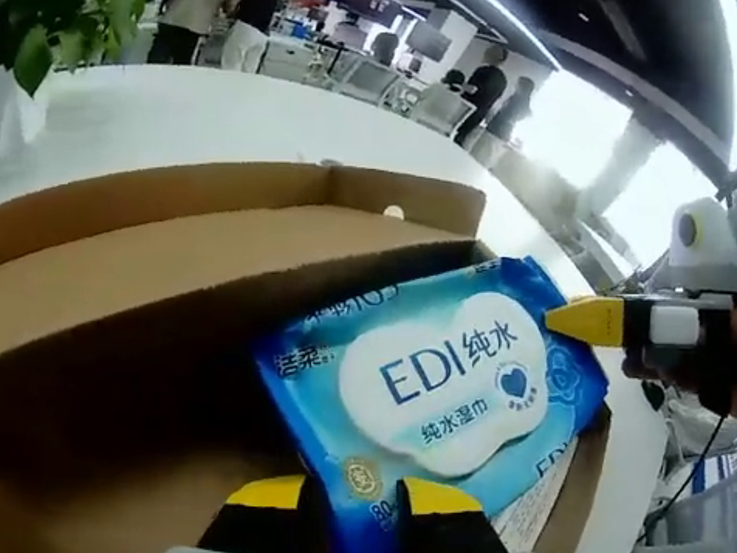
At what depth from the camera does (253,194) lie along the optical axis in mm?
239

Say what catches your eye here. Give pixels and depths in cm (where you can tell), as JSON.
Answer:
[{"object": "potted plant", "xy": [14, 33]}, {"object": "brown cardboard shoe box", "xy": [157, 281], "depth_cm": 9.1}]

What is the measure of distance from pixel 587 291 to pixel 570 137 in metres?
4.223

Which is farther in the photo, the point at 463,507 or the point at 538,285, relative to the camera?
the point at 538,285

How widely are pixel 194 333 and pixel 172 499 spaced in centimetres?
8.2

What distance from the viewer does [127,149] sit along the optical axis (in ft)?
0.893

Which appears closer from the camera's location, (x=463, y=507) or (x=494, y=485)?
(x=463, y=507)

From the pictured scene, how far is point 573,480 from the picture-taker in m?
0.124

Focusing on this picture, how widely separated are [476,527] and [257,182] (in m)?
0.252

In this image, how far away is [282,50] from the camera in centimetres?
212.3

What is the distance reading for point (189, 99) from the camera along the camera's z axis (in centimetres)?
43.7

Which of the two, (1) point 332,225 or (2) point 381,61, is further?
(2) point 381,61

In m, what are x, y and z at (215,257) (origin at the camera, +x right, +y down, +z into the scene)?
(-0.059, -0.009, 0.118)

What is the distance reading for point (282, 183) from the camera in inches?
10.05

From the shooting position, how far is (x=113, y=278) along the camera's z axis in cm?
9.1

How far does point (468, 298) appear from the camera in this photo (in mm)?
156

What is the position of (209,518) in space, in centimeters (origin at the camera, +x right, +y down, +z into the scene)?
(-7.0, 10.3, 10.1)

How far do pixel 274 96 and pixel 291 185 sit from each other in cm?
47.9
